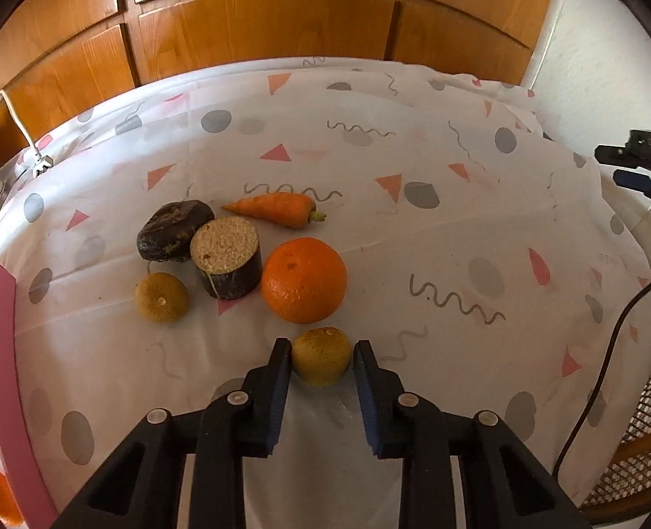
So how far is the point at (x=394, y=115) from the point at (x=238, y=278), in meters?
0.223 meters
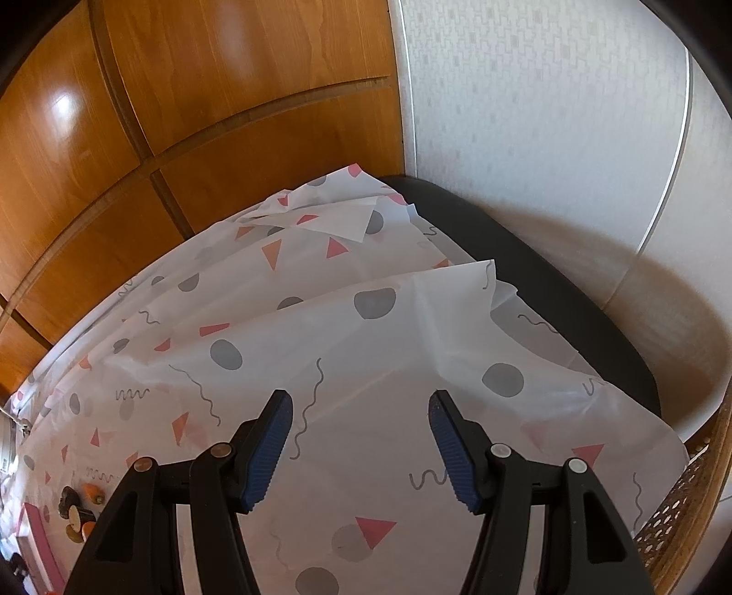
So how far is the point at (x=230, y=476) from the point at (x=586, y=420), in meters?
0.229 meters
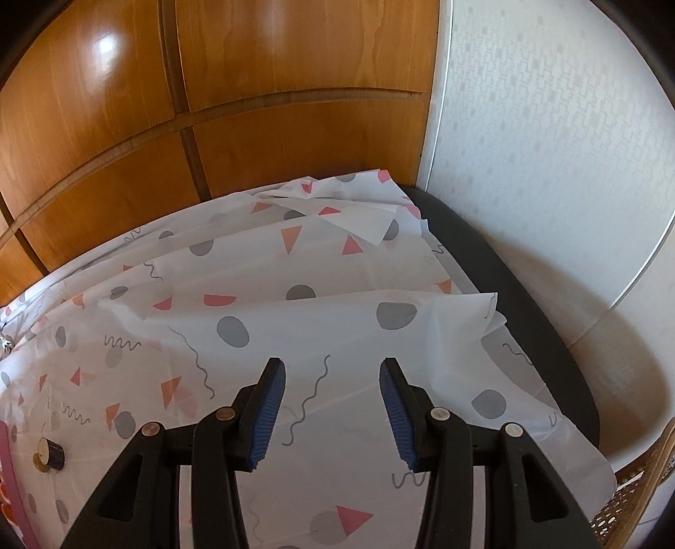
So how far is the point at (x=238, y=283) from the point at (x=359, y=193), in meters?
0.179 meters
